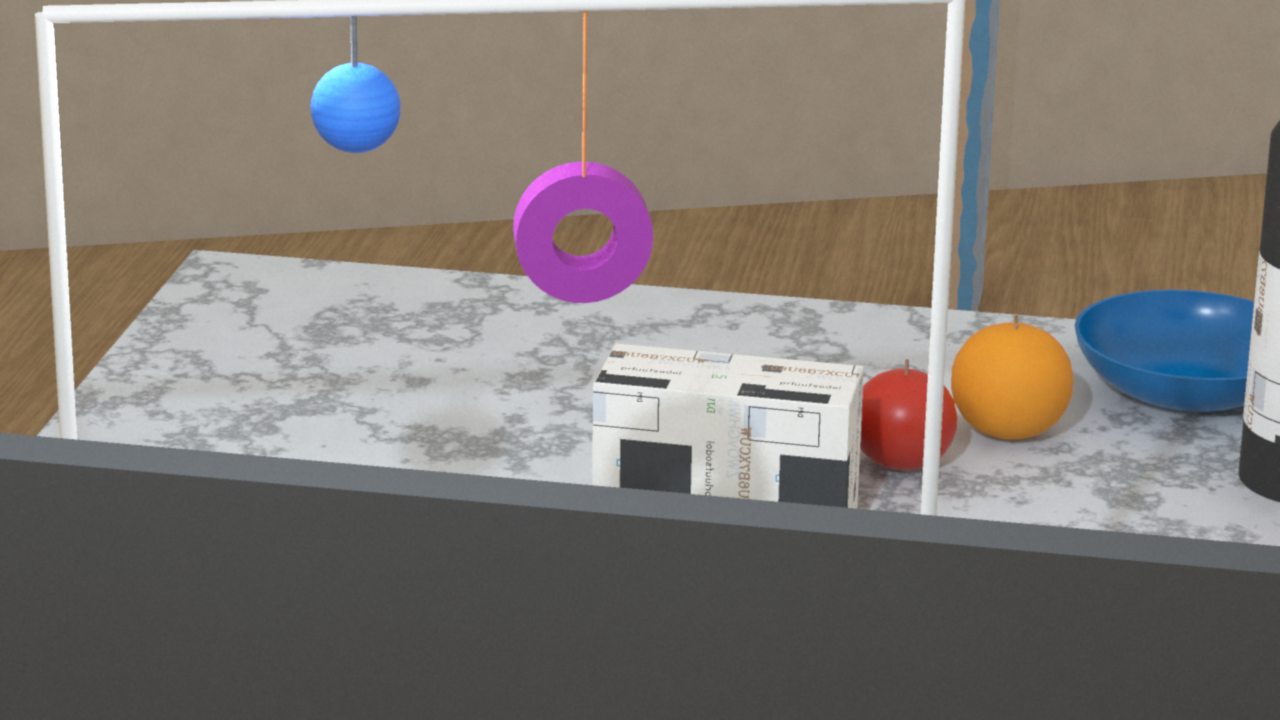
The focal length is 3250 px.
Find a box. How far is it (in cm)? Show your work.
Position in the image: (728, 425)
Edge pixels: (593, 413), (859, 437)
Size in the image = √((859 - 593)² + (437 - 413)²) = 267 px
Actual size ≈ 16.3 cm
Distance = focal length × actual size / size in the image = 3250 × 16.3 / 267 = 198.4 cm
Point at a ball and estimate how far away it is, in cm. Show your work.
Position in the image: (355, 108)
Edge pixels: (311, 108), (400, 108)
Size in the image = 400 - 311 = 89 px
Actual size ≈ 4.2 cm
Distance = focal length × actual size / size in the image = 3250 × 4.2 / 89 = 153.4 cm
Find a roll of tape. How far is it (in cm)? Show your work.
Position in the image: (597, 267)
Edge pixels: (562, 165), (602, 299)
Size in the image = √((602 - 562)² + (299 - 165)²) = 140 px
Actual size ≈ 7.0 cm
Distance = focal length × actual size / size in the image = 3250 × 7.0 / 140 = 162.5 cm
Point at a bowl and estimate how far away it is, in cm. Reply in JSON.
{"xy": [1171, 347], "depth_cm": 228.7}
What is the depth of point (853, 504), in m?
2.028
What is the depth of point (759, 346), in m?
2.302
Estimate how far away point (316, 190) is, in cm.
499.8
